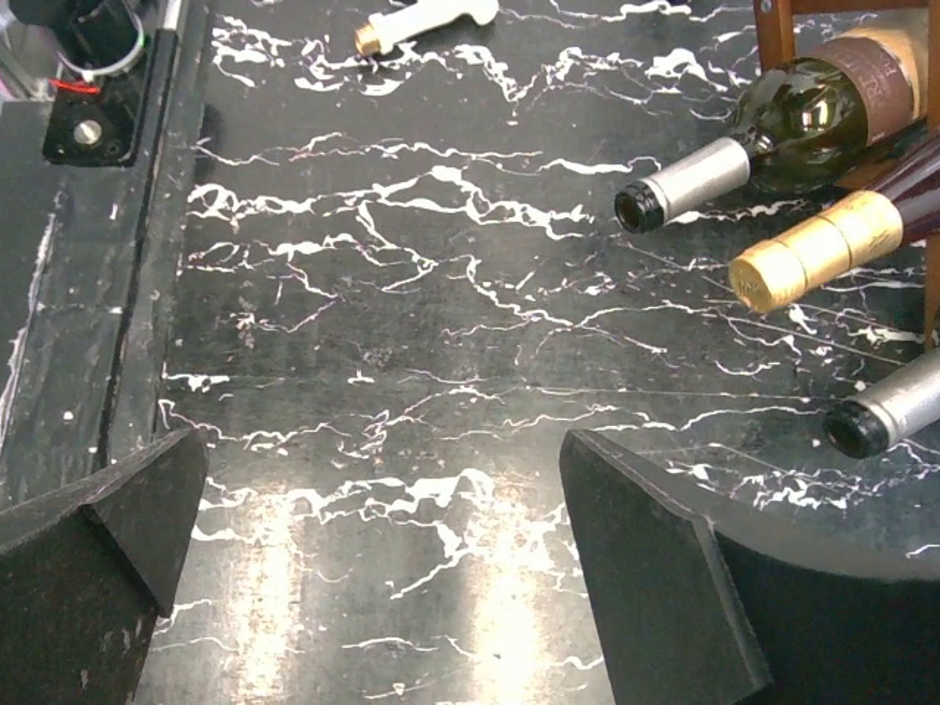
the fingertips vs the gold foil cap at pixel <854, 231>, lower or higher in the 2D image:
lower
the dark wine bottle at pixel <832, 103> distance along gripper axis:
9.2 inches
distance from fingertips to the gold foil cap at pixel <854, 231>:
9.4 inches
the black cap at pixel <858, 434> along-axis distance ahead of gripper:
3.2 inches
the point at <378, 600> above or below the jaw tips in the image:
below
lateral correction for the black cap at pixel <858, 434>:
right
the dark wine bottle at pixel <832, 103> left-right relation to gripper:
right
